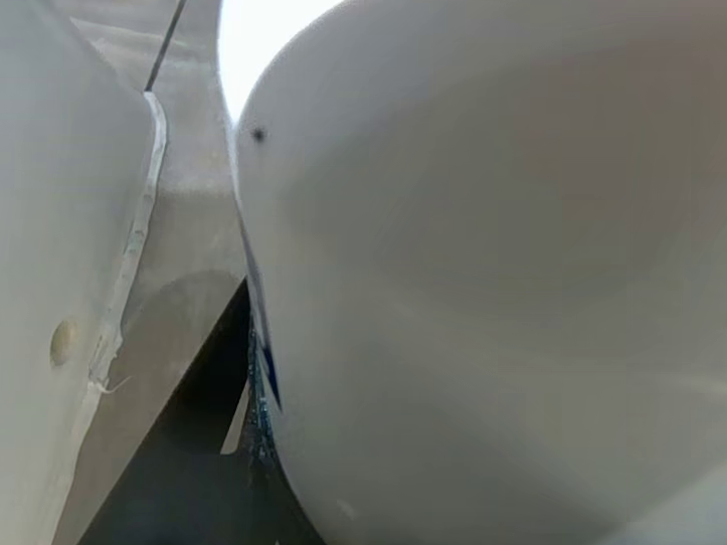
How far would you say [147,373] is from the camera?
25.5cm

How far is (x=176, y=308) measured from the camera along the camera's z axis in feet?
0.861

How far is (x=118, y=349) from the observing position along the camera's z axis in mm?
257

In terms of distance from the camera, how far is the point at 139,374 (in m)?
0.255

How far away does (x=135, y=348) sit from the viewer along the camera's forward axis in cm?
25.8
